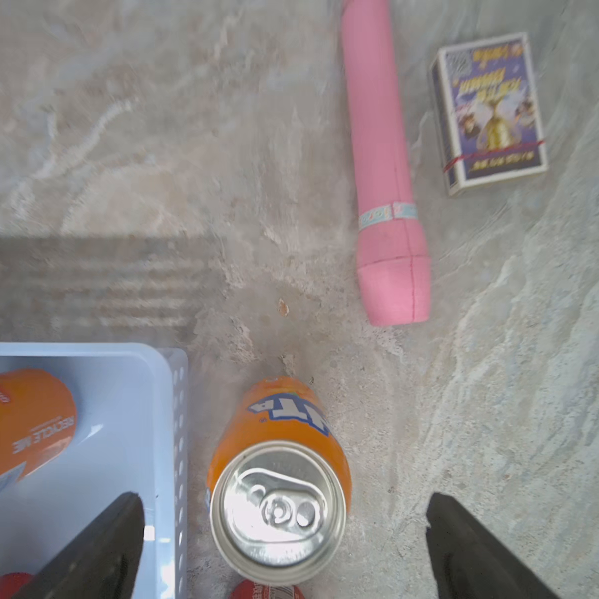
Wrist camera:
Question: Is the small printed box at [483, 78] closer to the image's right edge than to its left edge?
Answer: yes

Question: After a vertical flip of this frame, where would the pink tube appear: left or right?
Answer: right

